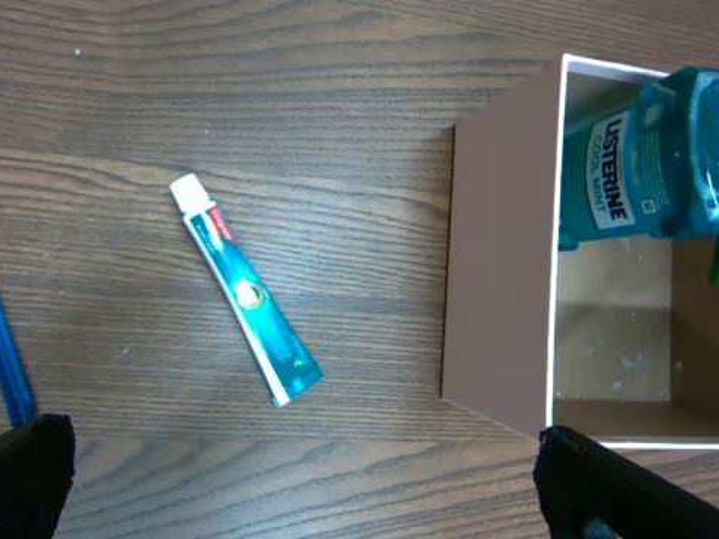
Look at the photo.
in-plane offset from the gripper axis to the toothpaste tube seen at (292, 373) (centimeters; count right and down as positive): [-0.5, 11.0]
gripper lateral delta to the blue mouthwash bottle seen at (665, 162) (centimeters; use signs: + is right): 16.2
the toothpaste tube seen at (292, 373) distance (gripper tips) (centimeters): 19.6
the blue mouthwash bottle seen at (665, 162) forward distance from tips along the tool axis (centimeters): 14.3
